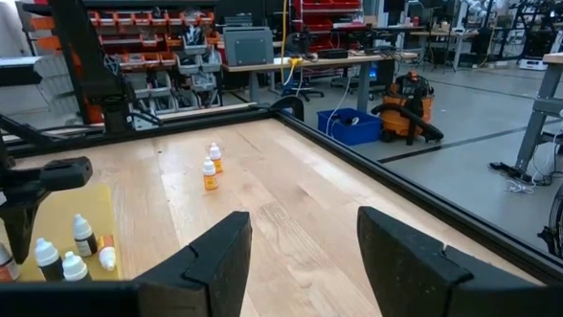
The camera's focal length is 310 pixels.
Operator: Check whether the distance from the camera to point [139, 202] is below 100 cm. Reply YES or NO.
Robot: YES
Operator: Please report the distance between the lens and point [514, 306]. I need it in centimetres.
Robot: 4.6 cm
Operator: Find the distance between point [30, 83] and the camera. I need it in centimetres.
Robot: 310.0 cm
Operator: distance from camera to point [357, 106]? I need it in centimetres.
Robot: 331.9 cm
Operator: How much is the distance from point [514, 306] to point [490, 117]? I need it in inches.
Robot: 155.7 in
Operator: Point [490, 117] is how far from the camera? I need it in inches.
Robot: 130.5 in
